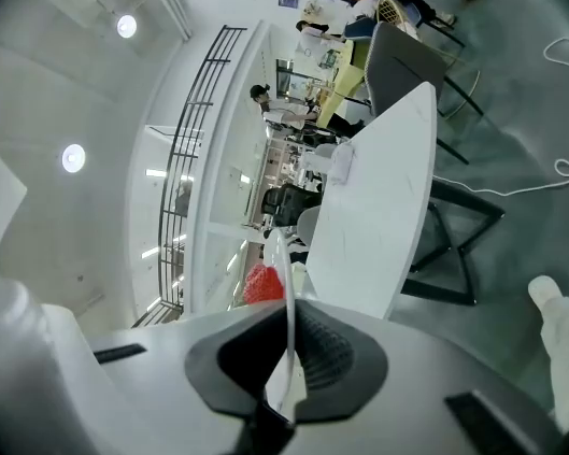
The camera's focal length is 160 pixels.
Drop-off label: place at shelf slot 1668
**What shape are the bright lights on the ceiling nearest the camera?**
Round

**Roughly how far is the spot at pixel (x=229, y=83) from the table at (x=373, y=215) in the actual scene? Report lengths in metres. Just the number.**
4.35

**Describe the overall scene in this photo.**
A wrist or hand-held camera gives a sideways view of a bright indoor workspace, with a dark gripper holding a thin, pale object. A white table and a grey chair stand on a grey-green floor, and several people are in the background. There is also an upper level with a dark railing and round lights on the ceiling.

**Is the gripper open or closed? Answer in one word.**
Closed

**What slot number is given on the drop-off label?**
Slot 1668

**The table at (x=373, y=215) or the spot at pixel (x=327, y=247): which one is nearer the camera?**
table at (x=373, y=215)

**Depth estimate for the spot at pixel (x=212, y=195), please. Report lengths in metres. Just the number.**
3.38

